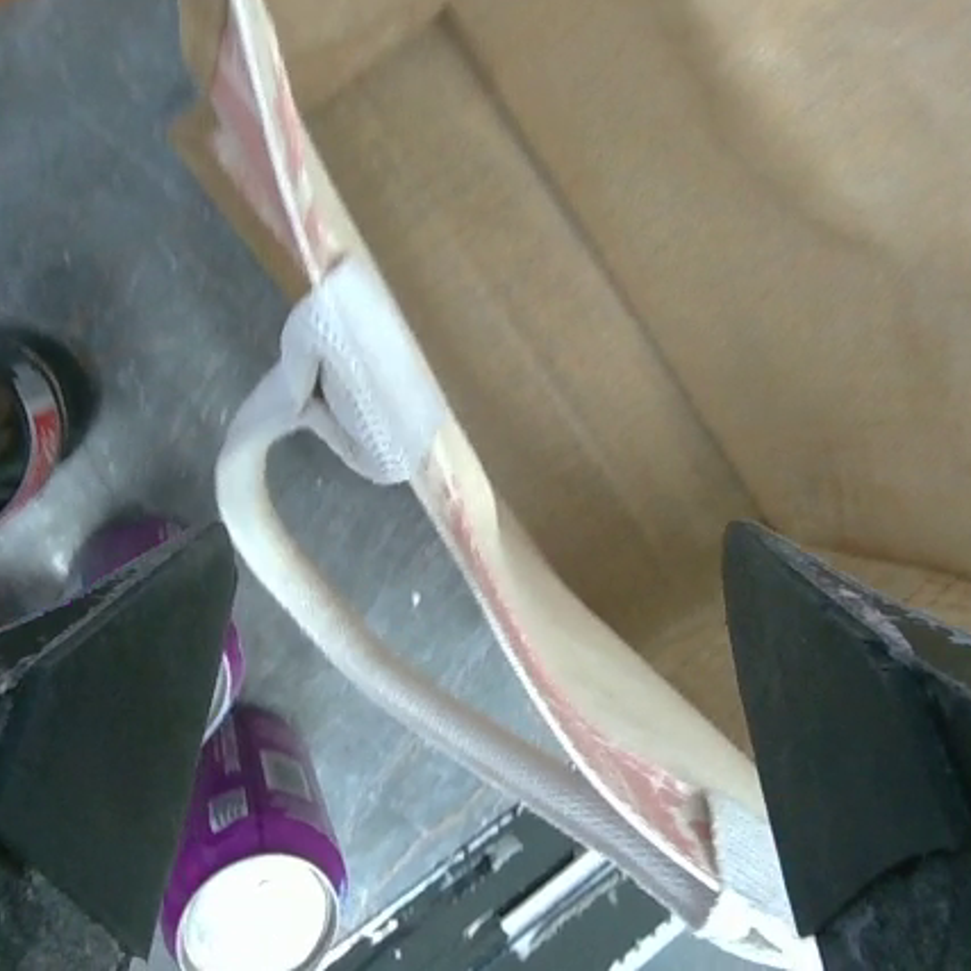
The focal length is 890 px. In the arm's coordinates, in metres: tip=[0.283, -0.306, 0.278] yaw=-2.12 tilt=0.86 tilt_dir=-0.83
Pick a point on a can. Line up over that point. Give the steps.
Can: pixel (258, 878)
Going straight down, the gripper lands at: (446, 522)
Error right in the image ≈ -0.029 m
Error up in the image ≈ -0.142 m
Image right, in the arm's axes = (cos(yaw), sin(yaw)) = (cos(-2.12), sin(-2.12)) = (-0.522, -0.853)
Image up, in the arm's axes = (-sin(yaw), cos(yaw)) = (0.853, -0.522)
Move = error right × image right + error up × image up = -0.029 × (-0.522, -0.853) + (-0.142) × (0.853, -0.522) = (-0.106, 0.099) m
Goal = tip + move = (0.283, -0.306) + (-0.106, 0.099) = (0.177, -0.207) m
Distance to move = √((-0.106)² + 0.099²) = 0.145 m
Lined up to begin with (within 0.02 m)? 0.145 ≥ 0.02, so no
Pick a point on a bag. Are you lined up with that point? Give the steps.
Bag: pixel (671, 230)
Going straight down, the gripper lands at: (446, 522)
Error right in the image ≈ 0.150 m
Error up in the image ≈ 0.086 m
Image right, in the arm's axes = (cos(yaw), sin(yaw)) = (cos(-2.12), sin(-2.12)) = (-0.522, -0.853)
Image up, in the arm's axes = (-sin(yaw), cos(yaw)) = (0.853, -0.522)
Move = error right × image right + error up × image up = 0.150 × (-0.522, -0.853) + 0.086 × (0.853, -0.522) = (-0.005, -0.173) m
Goal = tip + move = (0.283, -0.306) + (-0.005, -0.173) = (0.278, -0.479) m
Distance to move = √((-0.005)² + (-0.173)²) = 0.173 m
Lined up (within 0.02 m)? 0.173 ≥ 0.02, so no
